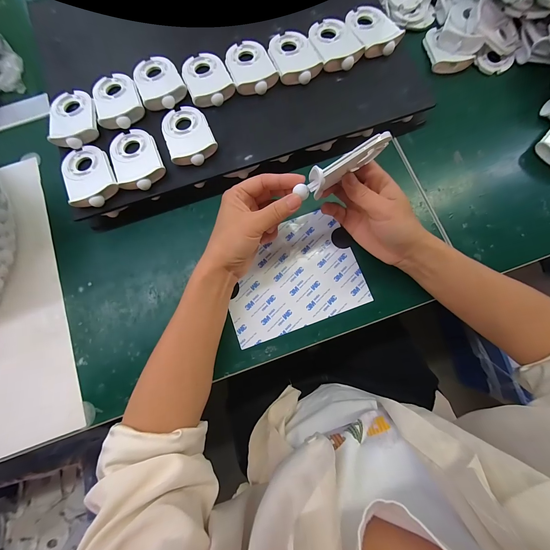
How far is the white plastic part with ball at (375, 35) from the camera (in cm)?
34.7
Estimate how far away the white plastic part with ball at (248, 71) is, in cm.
33.7
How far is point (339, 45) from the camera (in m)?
0.335
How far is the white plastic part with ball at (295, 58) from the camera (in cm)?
33.9
